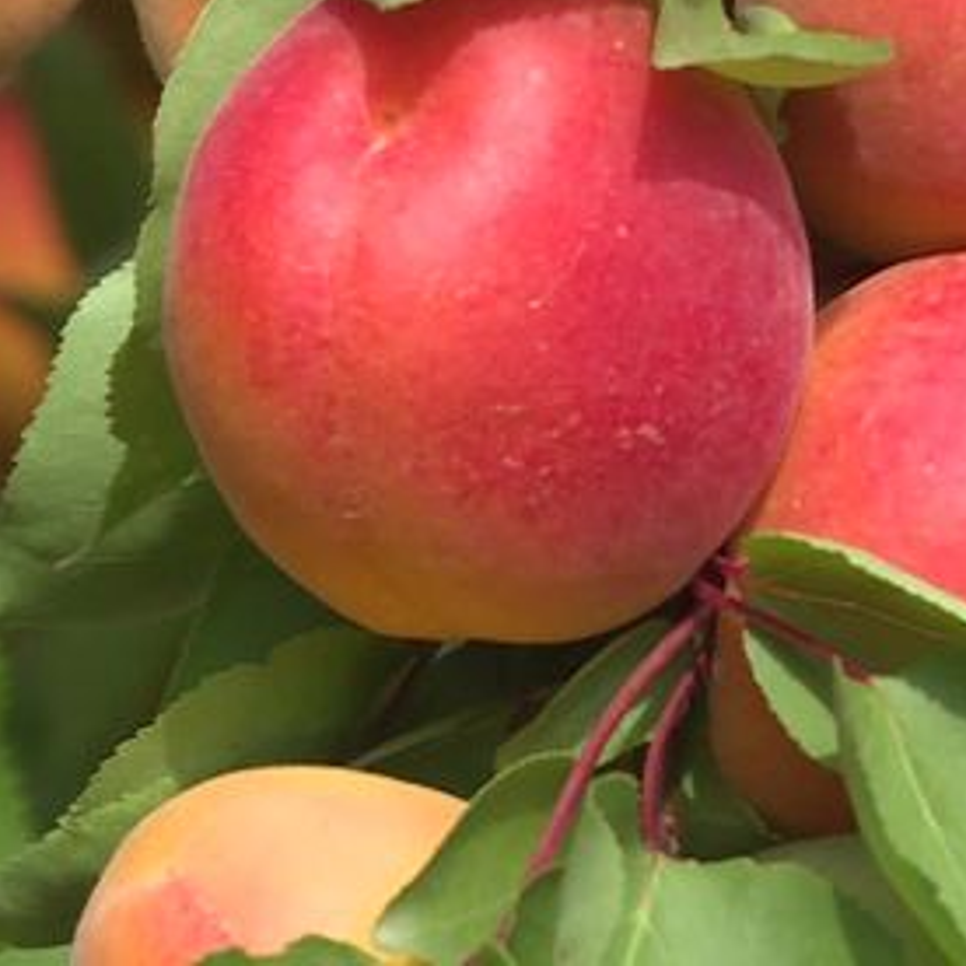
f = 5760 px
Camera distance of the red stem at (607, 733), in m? Roughly 0.432 m from the viewpoint.
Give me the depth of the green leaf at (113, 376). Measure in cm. Estimated at 46.3 cm.
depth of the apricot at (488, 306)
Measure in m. Its depth is about 0.419 m.
